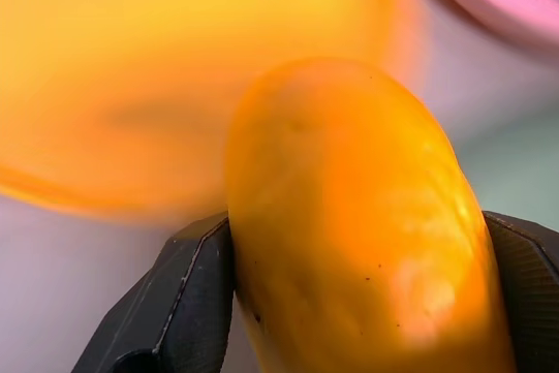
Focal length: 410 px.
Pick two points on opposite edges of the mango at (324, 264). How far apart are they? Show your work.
True span: about 5.2 cm
Endpoints: (237, 282), (487, 233)
Span in pixels = sqrt((487 - 237)^2 + (282 - 233)^2) = 255 px
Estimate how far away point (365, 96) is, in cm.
8.2
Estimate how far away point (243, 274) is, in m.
0.083
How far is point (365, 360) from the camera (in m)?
0.065
